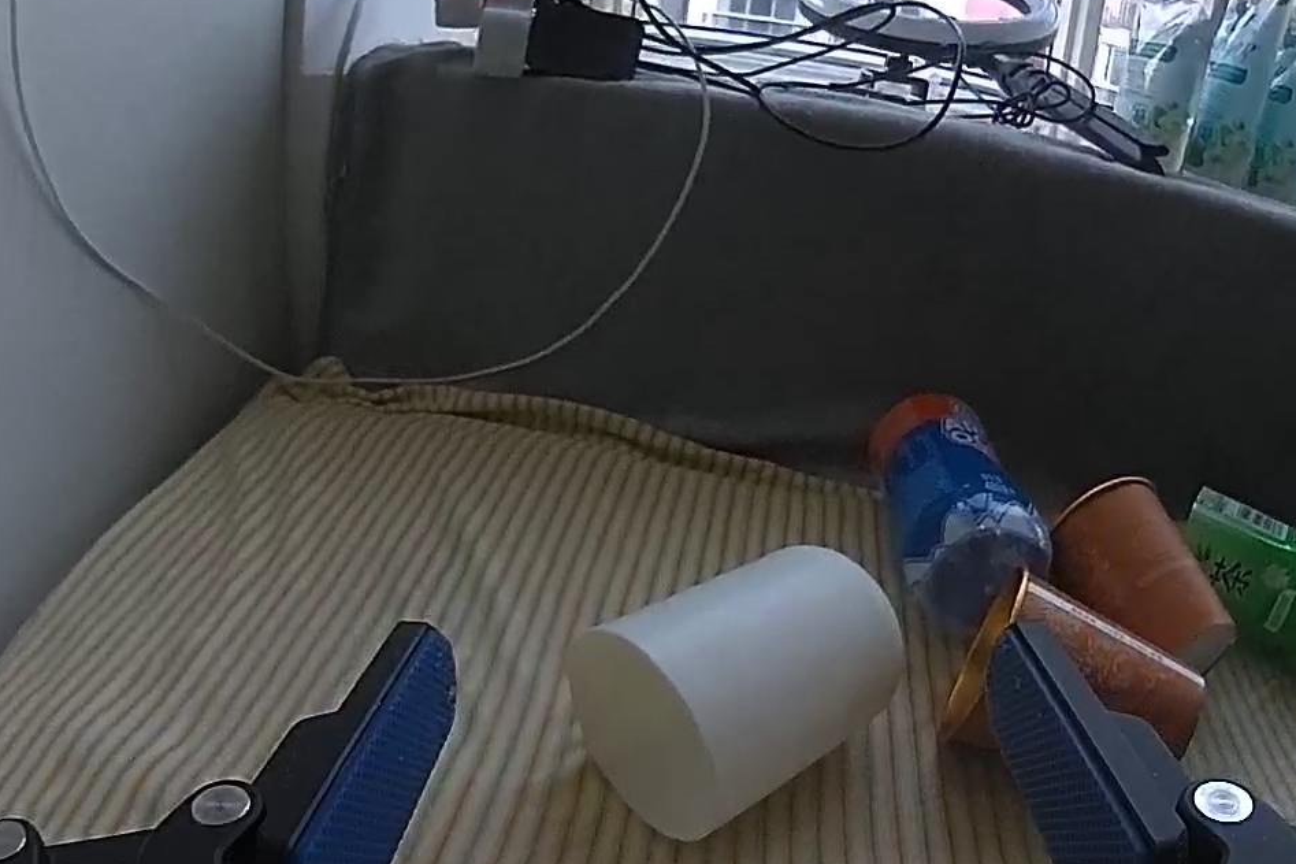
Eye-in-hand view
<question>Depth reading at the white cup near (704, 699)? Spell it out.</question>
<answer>Two hundred twenty-five millimetres.</answer>
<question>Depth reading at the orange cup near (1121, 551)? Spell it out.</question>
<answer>Three hundred thirty-seven millimetres.</answer>
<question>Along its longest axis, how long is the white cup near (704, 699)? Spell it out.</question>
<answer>One hundred thirteen millimetres.</answer>
